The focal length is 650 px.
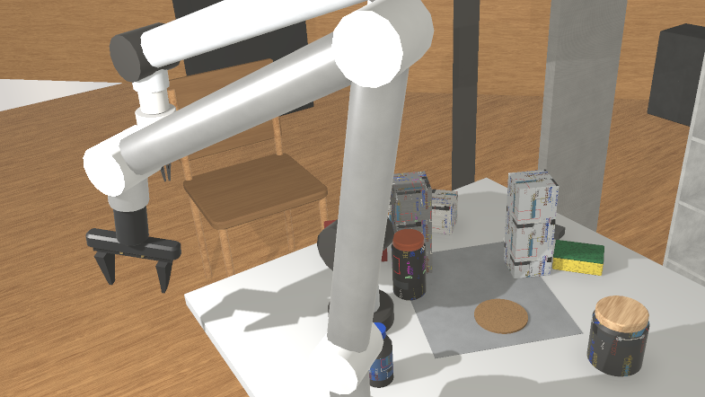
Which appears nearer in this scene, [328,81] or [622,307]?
[328,81]

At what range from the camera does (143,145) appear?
0.851 metres

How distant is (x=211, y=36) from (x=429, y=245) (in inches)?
22.24

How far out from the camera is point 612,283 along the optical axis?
1.244 m

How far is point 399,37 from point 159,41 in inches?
27.20

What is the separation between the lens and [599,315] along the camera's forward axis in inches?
39.77

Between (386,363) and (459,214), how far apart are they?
56.5 cm

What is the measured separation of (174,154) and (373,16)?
36.1 cm

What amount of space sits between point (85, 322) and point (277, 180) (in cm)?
92.9

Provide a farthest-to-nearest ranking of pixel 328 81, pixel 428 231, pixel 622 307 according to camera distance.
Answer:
pixel 428 231 → pixel 622 307 → pixel 328 81

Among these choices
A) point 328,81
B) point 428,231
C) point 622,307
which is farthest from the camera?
point 428,231

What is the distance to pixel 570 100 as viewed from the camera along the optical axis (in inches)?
89.02

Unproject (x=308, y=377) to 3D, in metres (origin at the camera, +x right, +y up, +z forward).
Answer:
(-0.073, -0.295, 1.072)

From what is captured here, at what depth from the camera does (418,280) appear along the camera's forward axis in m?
1.210

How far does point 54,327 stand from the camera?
2.475 metres

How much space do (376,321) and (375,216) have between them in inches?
17.33

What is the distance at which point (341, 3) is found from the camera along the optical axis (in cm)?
89.2

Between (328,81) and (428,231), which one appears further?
(428,231)

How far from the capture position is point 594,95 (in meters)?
2.322

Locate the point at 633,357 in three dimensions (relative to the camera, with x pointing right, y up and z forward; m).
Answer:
(0.432, -0.245, 1.009)

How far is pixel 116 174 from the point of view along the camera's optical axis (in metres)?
0.883

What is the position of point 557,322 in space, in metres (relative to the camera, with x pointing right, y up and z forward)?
(0.361, -0.218, 1.156)
